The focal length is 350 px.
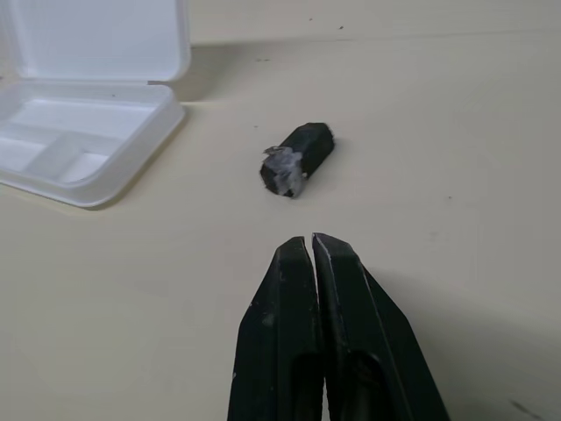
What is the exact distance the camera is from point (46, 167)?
19.9 cm

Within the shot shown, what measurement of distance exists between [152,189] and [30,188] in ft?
0.226

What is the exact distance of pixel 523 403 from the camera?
83mm

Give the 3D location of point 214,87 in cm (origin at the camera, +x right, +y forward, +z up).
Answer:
(-4.1, 22.6, 8.1)

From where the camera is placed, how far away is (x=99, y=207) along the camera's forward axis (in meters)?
0.174

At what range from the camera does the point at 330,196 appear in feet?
0.467

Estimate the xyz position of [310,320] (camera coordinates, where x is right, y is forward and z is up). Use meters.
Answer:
(0.006, 0.064, -0.020)

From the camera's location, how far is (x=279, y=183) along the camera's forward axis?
0.144 m

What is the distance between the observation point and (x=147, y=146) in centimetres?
19.4

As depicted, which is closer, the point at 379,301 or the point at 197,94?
the point at 379,301

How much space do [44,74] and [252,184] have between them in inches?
8.95

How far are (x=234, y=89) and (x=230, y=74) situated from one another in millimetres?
20

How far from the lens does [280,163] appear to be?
14.5 centimetres

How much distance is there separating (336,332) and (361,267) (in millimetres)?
17

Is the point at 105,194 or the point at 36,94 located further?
the point at 36,94

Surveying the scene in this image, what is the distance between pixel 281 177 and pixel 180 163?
0.221 feet

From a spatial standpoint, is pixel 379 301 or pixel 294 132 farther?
pixel 294 132

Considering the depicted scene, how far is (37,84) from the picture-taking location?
0.883ft

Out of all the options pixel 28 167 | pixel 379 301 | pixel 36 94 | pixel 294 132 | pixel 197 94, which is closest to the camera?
pixel 379 301

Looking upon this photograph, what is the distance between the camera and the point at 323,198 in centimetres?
14.2

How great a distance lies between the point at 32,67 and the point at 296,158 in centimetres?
25.8

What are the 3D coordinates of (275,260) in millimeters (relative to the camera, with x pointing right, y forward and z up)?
(0, 80, -11)

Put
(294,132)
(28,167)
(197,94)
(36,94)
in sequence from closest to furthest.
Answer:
(294,132), (28,167), (197,94), (36,94)
